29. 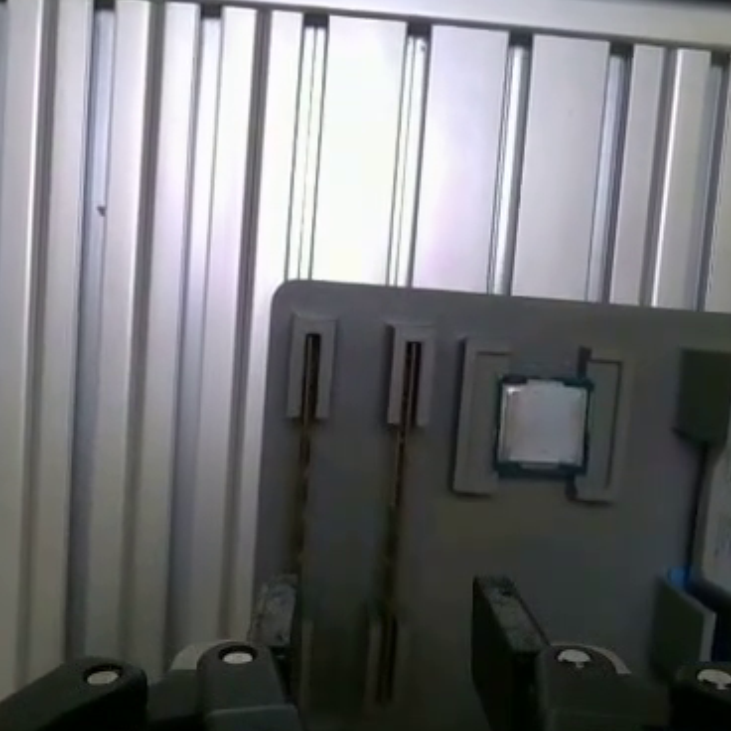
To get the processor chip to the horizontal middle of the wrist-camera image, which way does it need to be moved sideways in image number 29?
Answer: Left.
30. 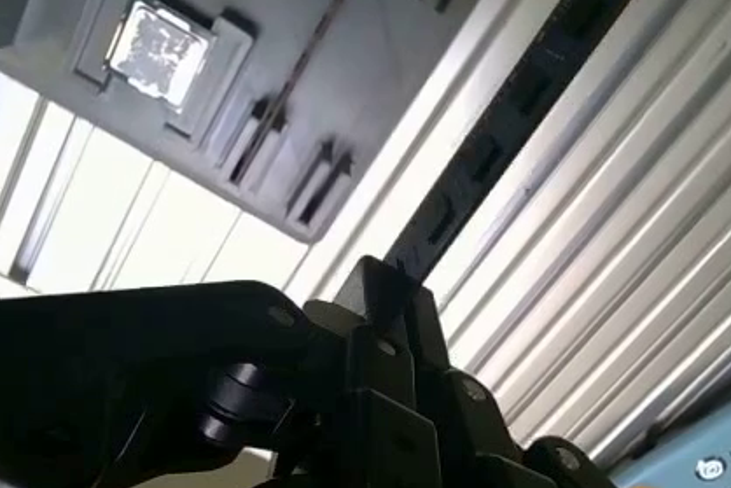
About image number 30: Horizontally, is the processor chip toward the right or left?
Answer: Left.
